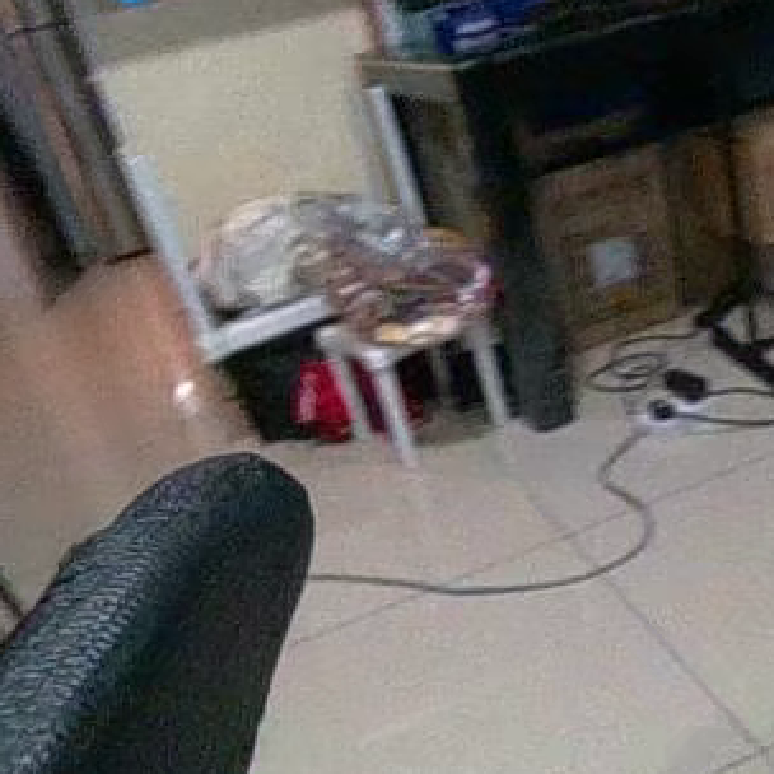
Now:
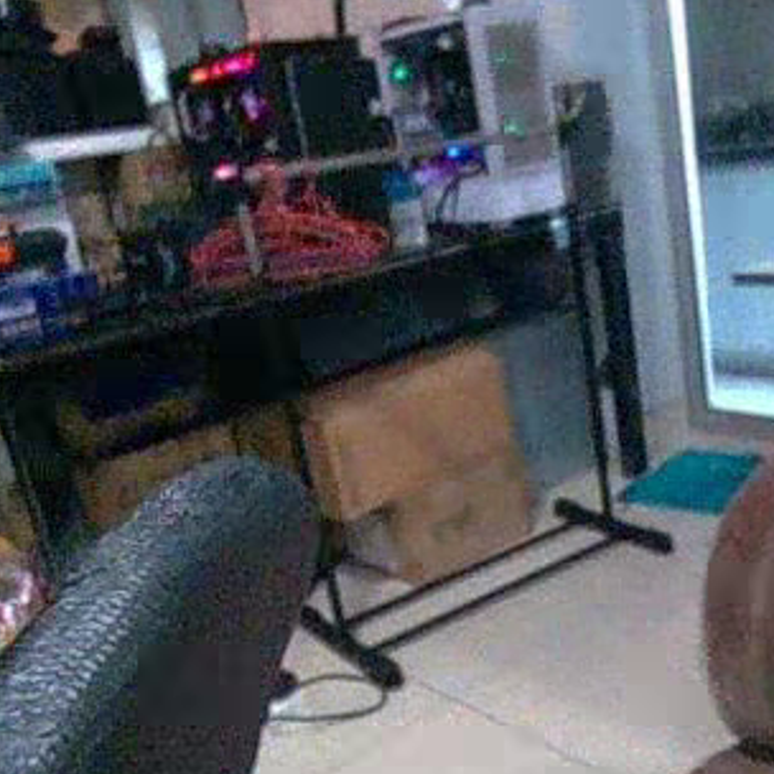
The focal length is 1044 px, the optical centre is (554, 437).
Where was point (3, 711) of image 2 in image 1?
on the gripper
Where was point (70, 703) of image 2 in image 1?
on the gripper
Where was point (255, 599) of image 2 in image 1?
on the gripper
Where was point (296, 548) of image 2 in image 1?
on the gripper
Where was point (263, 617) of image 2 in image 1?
on the gripper
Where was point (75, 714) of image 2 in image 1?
on the gripper
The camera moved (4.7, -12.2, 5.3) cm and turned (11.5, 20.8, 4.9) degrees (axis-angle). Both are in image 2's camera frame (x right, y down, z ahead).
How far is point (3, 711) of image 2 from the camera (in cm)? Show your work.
Match in image 1: it moves with the camera, so can't triangulate
Estimated depth ≈ 6.3 cm
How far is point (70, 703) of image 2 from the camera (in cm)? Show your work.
Match in image 1: it moves with the camera, so can't triangulate
Estimated depth ≈ 6.4 cm
